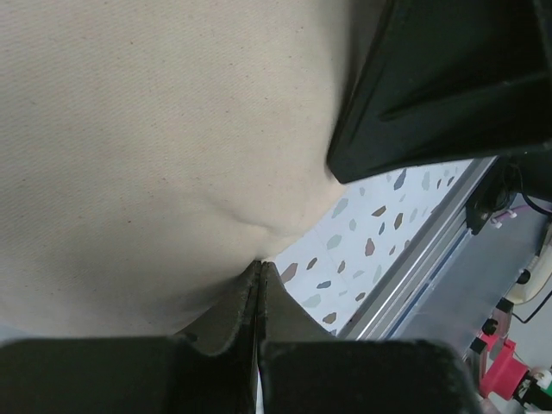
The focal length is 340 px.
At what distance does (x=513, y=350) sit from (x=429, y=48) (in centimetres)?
110.8

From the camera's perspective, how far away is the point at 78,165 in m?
0.08

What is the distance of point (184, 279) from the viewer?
0.369 feet

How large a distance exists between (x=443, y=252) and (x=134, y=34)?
1.323 feet

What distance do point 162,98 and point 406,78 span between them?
7.5 centimetres

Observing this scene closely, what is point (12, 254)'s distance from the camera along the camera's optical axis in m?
0.08

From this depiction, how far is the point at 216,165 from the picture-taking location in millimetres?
99

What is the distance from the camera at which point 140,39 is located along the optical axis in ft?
0.24

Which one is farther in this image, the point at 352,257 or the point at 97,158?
the point at 352,257

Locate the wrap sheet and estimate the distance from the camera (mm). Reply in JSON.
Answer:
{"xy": [155, 129], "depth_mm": 84}

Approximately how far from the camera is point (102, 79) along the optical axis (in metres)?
0.07

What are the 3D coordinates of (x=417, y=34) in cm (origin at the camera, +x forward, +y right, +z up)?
(9.7, 4.0, 5.1)

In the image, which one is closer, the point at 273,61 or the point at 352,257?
the point at 273,61

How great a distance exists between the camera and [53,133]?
72mm

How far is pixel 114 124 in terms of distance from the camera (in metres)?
0.08

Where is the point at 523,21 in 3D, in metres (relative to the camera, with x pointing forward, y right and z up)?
(0.087, 0.063, 0.049)

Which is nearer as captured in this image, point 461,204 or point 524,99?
point 524,99

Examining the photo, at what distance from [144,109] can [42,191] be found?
0.03 meters
